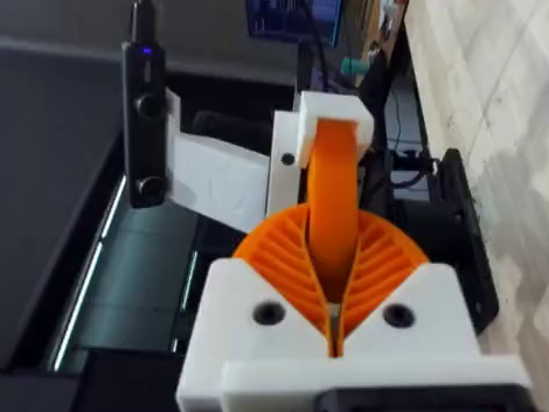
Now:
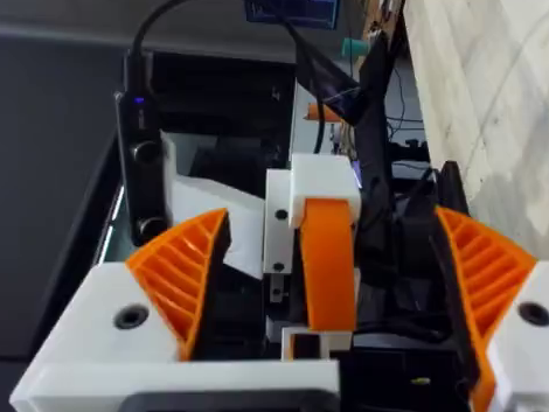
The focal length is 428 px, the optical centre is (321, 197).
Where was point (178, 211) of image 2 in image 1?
[179, 171]
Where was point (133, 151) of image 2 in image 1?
[137, 103]
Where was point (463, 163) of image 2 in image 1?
[465, 149]
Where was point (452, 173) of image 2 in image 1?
[454, 161]
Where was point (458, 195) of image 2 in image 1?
[460, 181]
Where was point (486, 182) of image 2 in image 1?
[489, 162]
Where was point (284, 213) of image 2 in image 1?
[290, 157]
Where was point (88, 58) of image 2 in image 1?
[88, 74]
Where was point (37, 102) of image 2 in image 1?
[34, 114]
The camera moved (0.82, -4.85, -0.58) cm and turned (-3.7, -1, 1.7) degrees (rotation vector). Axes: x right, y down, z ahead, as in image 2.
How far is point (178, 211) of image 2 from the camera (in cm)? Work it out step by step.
Match in image 1: (179, 171)
Lens distortion: small
Without the rotation = (179, 171) rotated by (3.7, 1, -1.7) degrees = (185, 147)
Shift in y = 147 − 211 = -64 px
Pixels from centre = 147 − 197 = -50 px
Depth = (focal length × move down − pixels from centre × move ahead) / shift = (428 × (-4.85) − (-50) × (-0.58)) / (-64) = (-2075.8 − 29) / (-64) = -2104.8 / (-64) = 32.9 cm
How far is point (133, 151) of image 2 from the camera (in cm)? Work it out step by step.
Match in image 1: (137, 103)
Lens distortion: small
Without the rotation = (137, 103) rotated by (3.7, 1, -1.7) degrees = (140, 80)
Shift in y = 80 − 151 = -71 px
Pixels from centre = 80 − 197 = -117 px
Depth = (focal length × move down − pixels from centre × move ahead) / shift = (428 × (-4.85) − (-117) × (-0.58)) / (-71) = (-2075.8 − 67.86) / (-71) = -2143.66 / (-71) = 30.2 cm
